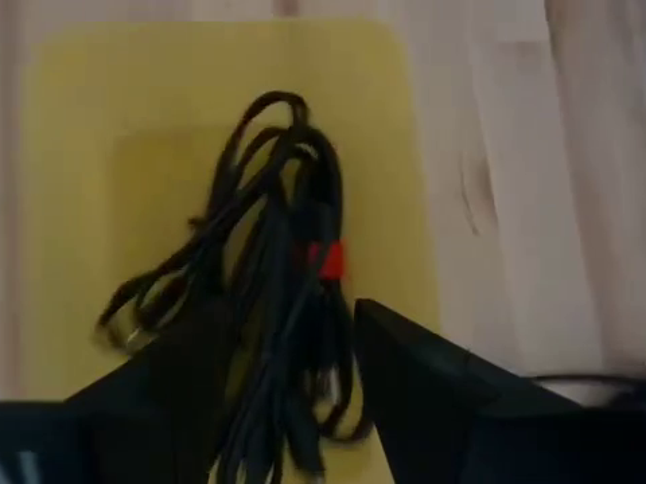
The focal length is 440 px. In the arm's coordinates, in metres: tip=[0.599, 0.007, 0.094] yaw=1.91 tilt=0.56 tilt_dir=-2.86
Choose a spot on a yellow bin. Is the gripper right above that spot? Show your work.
Yellow bin: pixel (141, 89)
Going straight down, the gripper lands at: (283, 327)
Gap right in the picture ≈ -0.063 m
Gap up in the picture ≈ 0.110 m
Picture right, in the arm's axes = (cos(yaw), sin(yaw)) = (cos(1.91), sin(1.91)) = (-0.333, 0.943)
Picture up, in the arm's axes = (-sin(yaw), cos(yaw)) = (-0.943, -0.333)
Move = gap right · picture right + gap up · picture up = -0.063 · (-0.333, 0.943) + 0.110 · (-0.943, -0.333) = (-0.083, -0.096) m
Target = tip + move = (0.599, 0.007) + (-0.083, -0.096) = (0.516, -0.089) m
Length of the move = √((-0.083)² + (-0.096)²) = 0.127 m
Lined up (within 0.02 m)? 0.127 ≥ 0.02, so no
